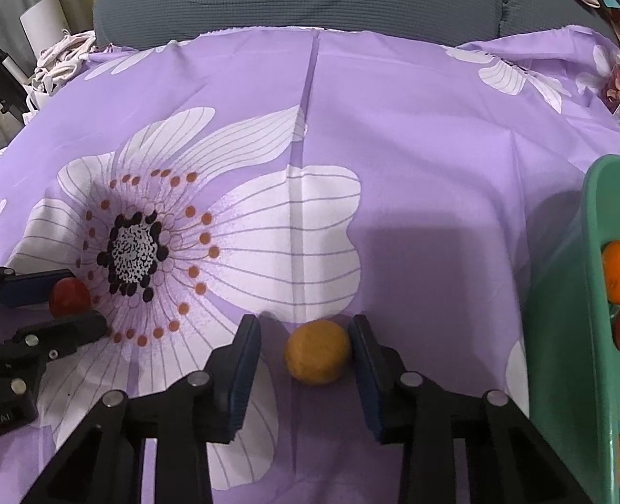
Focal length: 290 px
Any idea how far pixel [132, 352] is from pixel [389, 486]?
1: 134 millimetres
2: 474 millimetres
3: 252 millimetres
1

From where the camera is, is pixel [404, 312] the more distant one compared to pixel [251, 93]?
1: Yes
2: No
2

How far back from pixel [216, 472] is pixel [265, 127] along the optical axis?
1: 35 millimetres
2: 75 millimetres
2

Distance from camera: which is greater, pixel [457, 167] or pixel [389, 486]?
1: pixel [389, 486]
2: pixel [457, 167]
2

So how far away from us is pixel [132, 352] in this picture?
1: 60 millimetres
2: 122 millimetres
2

How far apart, point to point, are pixel [251, 93] and pixel [404, 312]?
1: 203 millimetres
2: 415 millimetres
1

